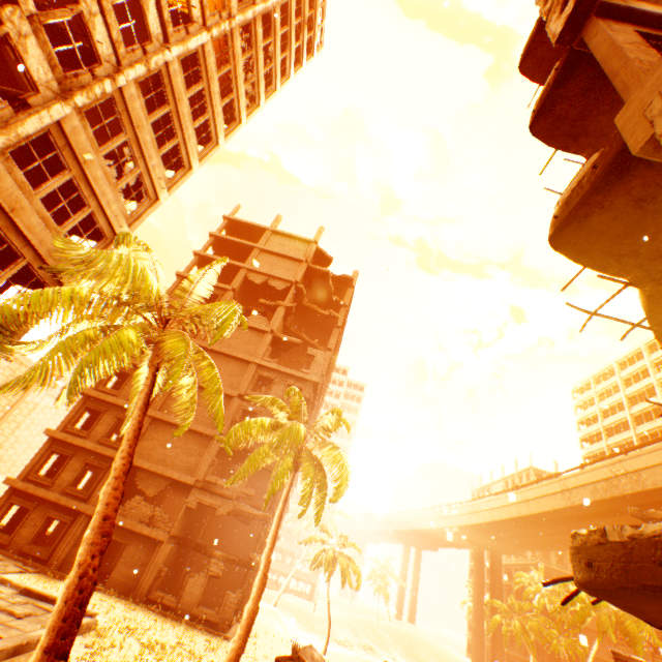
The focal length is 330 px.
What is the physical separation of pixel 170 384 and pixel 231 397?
56.4 ft

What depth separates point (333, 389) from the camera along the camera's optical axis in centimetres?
7181

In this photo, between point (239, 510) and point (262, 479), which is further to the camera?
point (262, 479)

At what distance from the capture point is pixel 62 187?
1286cm

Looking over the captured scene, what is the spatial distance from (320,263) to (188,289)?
2688cm

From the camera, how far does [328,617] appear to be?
26250 mm

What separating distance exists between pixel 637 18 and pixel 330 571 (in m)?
33.4

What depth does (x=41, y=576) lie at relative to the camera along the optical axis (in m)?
16.8

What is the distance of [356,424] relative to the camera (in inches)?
2874

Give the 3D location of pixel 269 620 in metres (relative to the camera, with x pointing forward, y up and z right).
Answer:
(30.34, -26.50, -5.64)

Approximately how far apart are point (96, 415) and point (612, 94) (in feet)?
101

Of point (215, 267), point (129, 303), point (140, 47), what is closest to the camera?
point (129, 303)

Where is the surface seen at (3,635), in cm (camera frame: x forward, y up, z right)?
(776, -714, -768)

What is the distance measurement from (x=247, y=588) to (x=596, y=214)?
1065 inches

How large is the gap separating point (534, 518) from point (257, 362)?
38365 millimetres

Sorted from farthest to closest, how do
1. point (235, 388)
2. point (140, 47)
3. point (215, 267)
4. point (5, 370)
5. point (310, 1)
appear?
point (5, 370)
point (310, 1)
point (235, 388)
point (140, 47)
point (215, 267)

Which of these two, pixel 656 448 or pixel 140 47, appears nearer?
pixel 140 47

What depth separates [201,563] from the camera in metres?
26.6

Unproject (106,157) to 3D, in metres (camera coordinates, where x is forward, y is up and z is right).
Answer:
(15.05, 7.88, -10.23)

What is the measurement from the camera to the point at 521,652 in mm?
51531

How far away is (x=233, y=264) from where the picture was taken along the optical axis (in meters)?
31.9

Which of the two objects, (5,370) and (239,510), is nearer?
(239,510)

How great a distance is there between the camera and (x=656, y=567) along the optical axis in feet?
6.05
